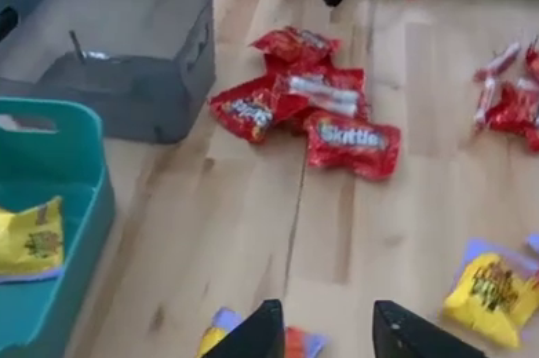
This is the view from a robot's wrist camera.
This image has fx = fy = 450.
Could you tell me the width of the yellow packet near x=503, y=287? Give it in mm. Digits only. 55
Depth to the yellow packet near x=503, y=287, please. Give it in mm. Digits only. 292
